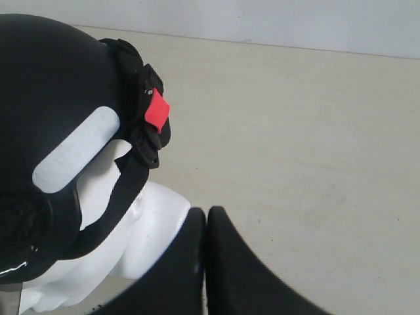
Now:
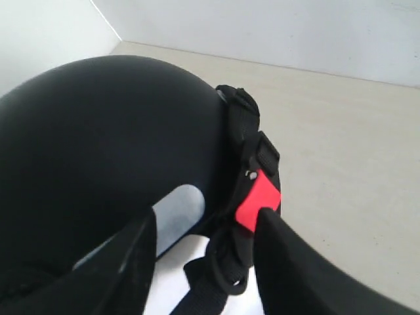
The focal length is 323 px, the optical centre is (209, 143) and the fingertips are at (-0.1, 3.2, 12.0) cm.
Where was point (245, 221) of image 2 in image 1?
[152, 120]
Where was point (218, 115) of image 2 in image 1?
[110, 59]
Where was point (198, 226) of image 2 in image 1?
[118, 133]
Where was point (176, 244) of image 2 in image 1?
[105, 147]
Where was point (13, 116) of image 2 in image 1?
out of view
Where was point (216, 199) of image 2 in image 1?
[126, 115]
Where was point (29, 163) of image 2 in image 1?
out of view
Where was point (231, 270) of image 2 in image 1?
[149, 152]
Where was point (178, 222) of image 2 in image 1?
[104, 131]
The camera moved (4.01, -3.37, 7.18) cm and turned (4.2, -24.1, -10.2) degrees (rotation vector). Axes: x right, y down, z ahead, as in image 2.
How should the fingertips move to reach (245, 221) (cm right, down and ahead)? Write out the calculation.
Same point in image 1: (152, 120)
Lens distortion: small
With the camera's turn undone = (152, 120) rotated by (-4.2, 24.1, 10.2) degrees = (292, 146)
Shift in y = 146 - 221 = -75 px
Pixels from centre = 146 - 143 = 3 px
Depth = (focal length * move down - pixels from centre * move ahead) / shift = (323 * (-3.37) - 3 * 7.18) / (-75) = (-1088.51 - 21.54) / (-75) = -1110.05 / (-75) = 14.8 cm
Right of the camera = (x - centre x) * depth / focal length = (245 - 209) * 14.8 / 323 = 1.6 cm
Down from the camera = (y - centre y) * depth / focal length = (221 - 143) * 14.8 / 323 = 3.6 cm
From the fingertips = (right, down, depth) - fingertips = (1.6, 3.6, 14.8) - (-0.1, 3.2, 12.0) = (1.7, 0.4, 2.8) cm
Would closing now pinch that exact spot? no
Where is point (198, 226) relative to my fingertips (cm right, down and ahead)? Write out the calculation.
Same point in image 1: (118, 133)
Lens distortion: small
With the camera's turn undone = (118, 133) rotated by (-4.2, 24.1, 10.2) degrees = (257, 153)
Shift in y = 153 - 226 = -73 px
Pixels from centre = 153 - 143 = 10 px
Depth = (focal length * move down - pixels from centre * move ahead) / shift = (323 * (-3.37) - 10 * 7.18) / (-73) = (-1088.51 - 71.8) / (-73) = -1160.31 / (-73) = 15.9 cm
Right of the camera = (x - centre x) * depth / focal length = (198 - 209) * 15.9 / 323 = -0.5 cm
Down from the camera = (y - centre y) * depth / focal length = (226 - 143) * 15.9 / 323 = 4.1 cm
From the fingertips = (right, down, depth) - fingertips = (-0.5, 4.1, 15.9) - (-0.1, 3.2, 12.0) = (-0.4, 0.9, 3.9) cm
Would closing now pinch that exact spot? no
